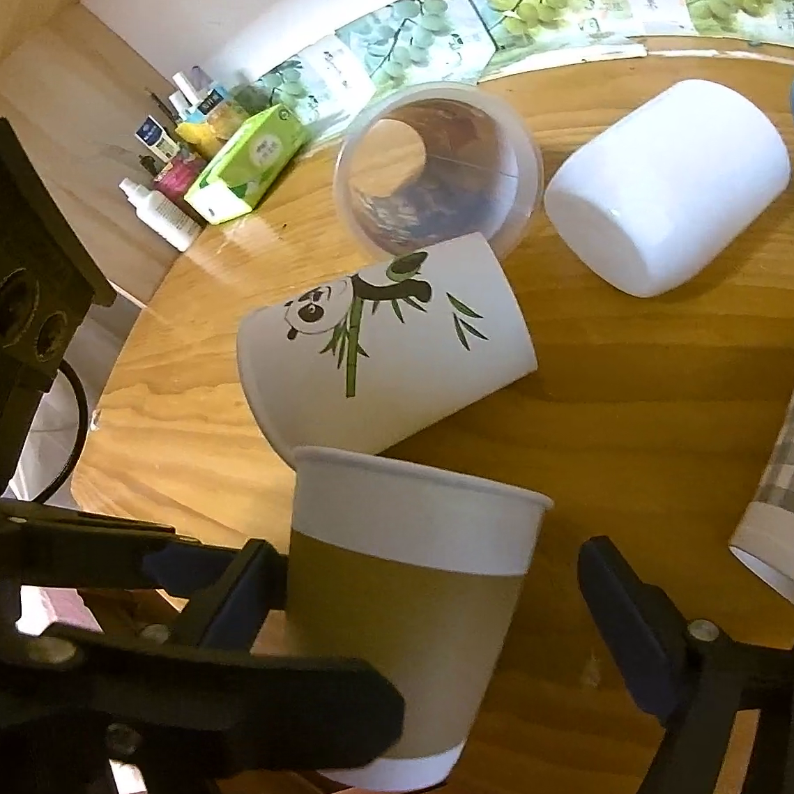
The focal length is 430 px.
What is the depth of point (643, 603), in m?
0.08
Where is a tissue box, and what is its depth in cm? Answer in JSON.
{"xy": [235, 180], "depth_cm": 35.0}
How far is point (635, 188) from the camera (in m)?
0.11
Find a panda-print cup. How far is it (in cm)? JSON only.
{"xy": [371, 356], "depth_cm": 11.7}
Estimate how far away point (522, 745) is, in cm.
10.5
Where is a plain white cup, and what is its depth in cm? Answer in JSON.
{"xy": [646, 201], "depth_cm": 10.6}
